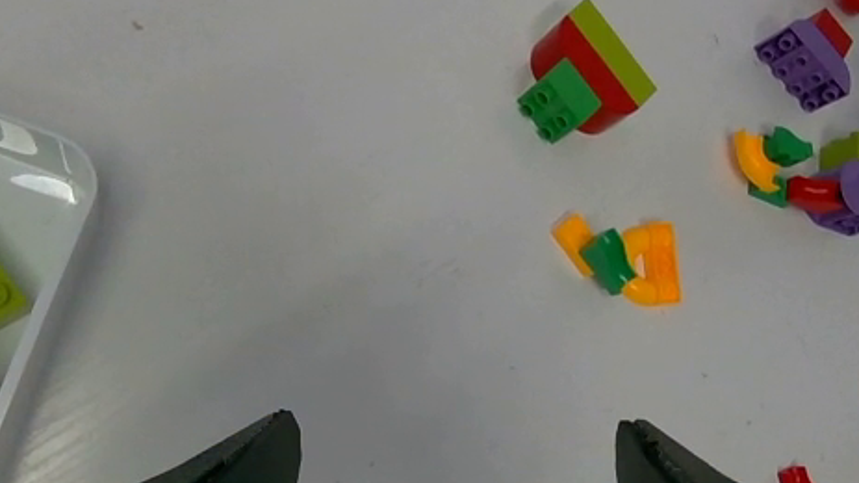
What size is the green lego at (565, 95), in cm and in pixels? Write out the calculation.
Physical size ≈ 3.3 cm
Edge pixels: (535, 120), (584, 81)
Size in pixels = sqrt((584 - 535)^2 + (120 - 81)^2) = 63 px
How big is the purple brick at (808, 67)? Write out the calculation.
Physical size ≈ 5.9 cm
Edge pixels: (780, 33), (835, 99)
Size in pixels = sqrt((835 - 780)^2 + (99 - 33)^2) = 86 px
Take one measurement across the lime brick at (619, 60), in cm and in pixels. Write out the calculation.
Physical size ≈ 6.2 cm
Edge pixels: (578, 6), (648, 97)
Size in pixels = sqrt((648 - 578)^2 + (97 - 6)^2) = 115 px
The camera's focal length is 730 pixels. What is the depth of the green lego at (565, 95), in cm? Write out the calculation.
Depth = focal length * physical size / size in pixels = 730 * 3.3 / 63 = 38.2 cm
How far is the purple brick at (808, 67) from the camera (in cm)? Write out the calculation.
Depth = focal length * physical size / size in pixels = 730 * 5.9 / 86 = 50.1 cm
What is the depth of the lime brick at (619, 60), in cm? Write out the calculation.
Depth = focal length * physical size / size in pixels = 730 * 6.2 / 115 = 39.4 cm
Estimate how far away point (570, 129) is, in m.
0.386
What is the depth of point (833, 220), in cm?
48.2
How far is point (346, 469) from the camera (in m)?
0.337
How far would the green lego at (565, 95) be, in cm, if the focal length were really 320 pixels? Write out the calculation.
Depth = focal length * physical size / size in pixels = 320 * 3.3 / 63 = 16.8 cm
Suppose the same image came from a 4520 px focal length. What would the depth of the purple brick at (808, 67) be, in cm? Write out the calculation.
Depth = focal length * physical size / size in pixels = 4520 * 5.9 / 86 = 310.1 cm
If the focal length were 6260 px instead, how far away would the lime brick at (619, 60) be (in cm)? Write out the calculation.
Depth = focal length * physical size / size in pixels = 6260 * 6.2 / 115 = 337.5 cm
